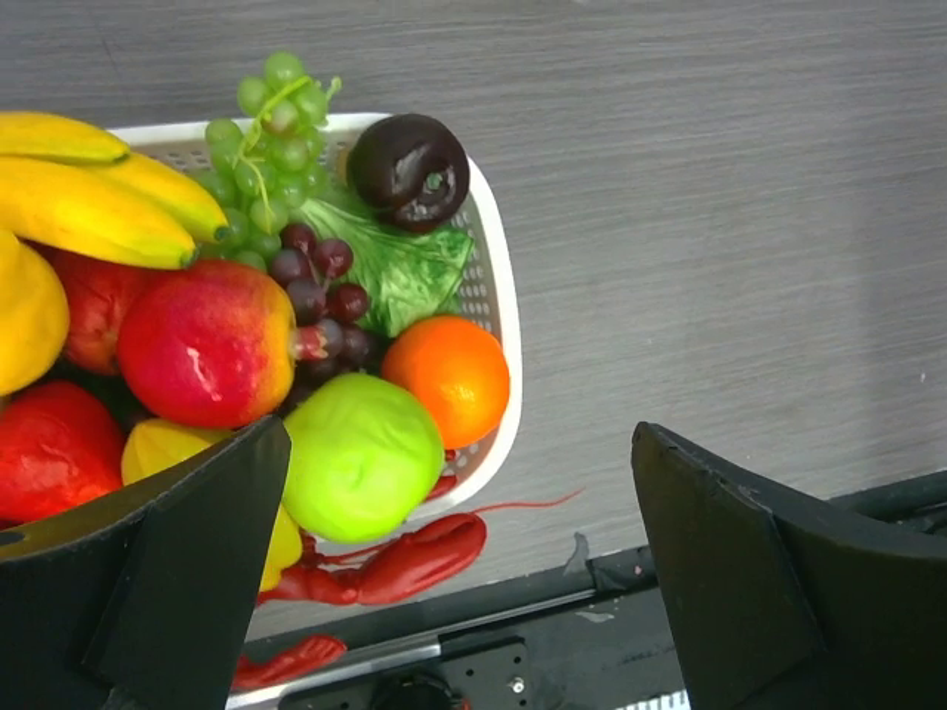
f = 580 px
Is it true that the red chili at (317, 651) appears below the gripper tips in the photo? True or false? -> True.
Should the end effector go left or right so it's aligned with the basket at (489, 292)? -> Hmm, right.
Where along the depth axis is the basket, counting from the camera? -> Depth: 36.0 centimetres.
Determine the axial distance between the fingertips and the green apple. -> Roughly 4.5 centimetres ahead of the tips.
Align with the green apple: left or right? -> Left.
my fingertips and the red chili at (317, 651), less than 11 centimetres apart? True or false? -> false
